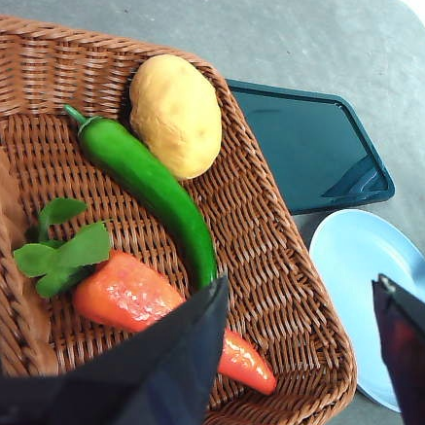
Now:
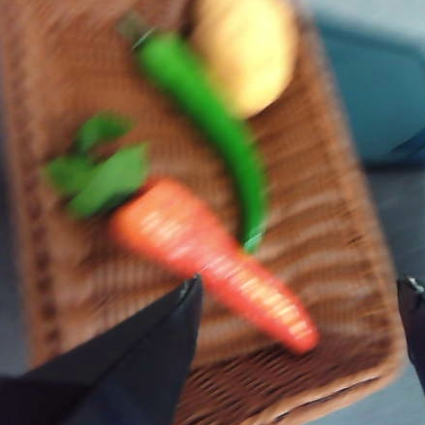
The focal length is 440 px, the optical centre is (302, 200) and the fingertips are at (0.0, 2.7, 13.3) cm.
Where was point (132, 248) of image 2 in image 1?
[100, 317]
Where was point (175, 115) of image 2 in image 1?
[123, 188]
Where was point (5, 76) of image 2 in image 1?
out of view
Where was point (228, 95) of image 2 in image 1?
[170, 164]
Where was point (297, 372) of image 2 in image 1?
[264, 412]
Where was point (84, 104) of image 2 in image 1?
[35, 191]
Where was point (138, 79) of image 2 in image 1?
[86, 160]
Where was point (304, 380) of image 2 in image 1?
[273, 416]
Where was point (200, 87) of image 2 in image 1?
[145, 160]
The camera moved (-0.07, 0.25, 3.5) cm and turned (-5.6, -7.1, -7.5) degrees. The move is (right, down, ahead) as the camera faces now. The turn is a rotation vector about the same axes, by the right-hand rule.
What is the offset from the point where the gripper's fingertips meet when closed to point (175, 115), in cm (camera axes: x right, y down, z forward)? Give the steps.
Match in image 1: (123, 188)
Lens distortion: small
Without the rotation = (123, 188) rotated by (5.6, 7.1, 7.5) degrees = (188, 127)
Disparity in x = 188 - 175 = 13 px
Pixels from centre = 188 - 302 = -114 px
Depth = (focal length * move right - pixels from centre * move ahead) / disparity = (440 * (-0.07) - (-114) * 3.5) / 13 = (-30.8 - (-399)) / 13 = 368.2 / 13 = 28.3 cm
Right of the camera = (x - centre x) * depth / focal length = (175 - 302) * 28.3 / 440 = -8.2 cm
Down from the camera = (y - centre y) * depth / focal length = (115 - 200) * 28.3 / 440 = -5.5 cm
From the fingertips = (right, down, depth) - fingertips = (-8.2, -5.5, 28.3) - (0.0, 2.7, 13.3) = (-8.2, -8.2, 15.0) cm
Between the fingers? no
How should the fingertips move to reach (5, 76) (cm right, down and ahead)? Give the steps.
Match in image 1: out of view, so can't triangulate
Depth ≈ 19.7 cm
Right of the camera = (x - centre x) * depth / focal length = (5 - 302) * 19.7 / 440 = -13.3 cm
Down from the camera = (y - centre y) * depth / focal length = (76 - 200) * 19.7 / 440 = -5.6 cm
From the fingertips = (right, down, depth) - fingertips = (-13.3, -5.6, 19.7) - (0.0, 2.7, 13.3) = (-13.3, -8.3, 6.4) cm
Between the fingers? no
